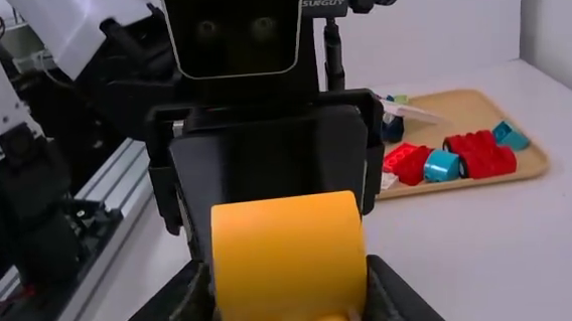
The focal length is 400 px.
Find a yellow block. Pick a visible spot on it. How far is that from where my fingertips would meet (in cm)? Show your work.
Where the fingertips would meet: pixel (286, 279), depth ≈ 9.5 cm
Yellow block: pixel (289, 266), depth ≈ 7.9 cm
Ahead = object depth - fingertip depth = 7.9 - 9.5 = -1.6 cm
Right of the fingertips ≈ 0.1 cm
Down from the fingertips ≈ -0.9 cm
Total distance = √(ahead² + right² + down²) = √((-1.6)² + 0.1² + (-0.9)²) = 1.8 cm
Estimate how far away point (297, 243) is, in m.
0.080
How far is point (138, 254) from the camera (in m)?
0.500
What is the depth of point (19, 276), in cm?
41.0
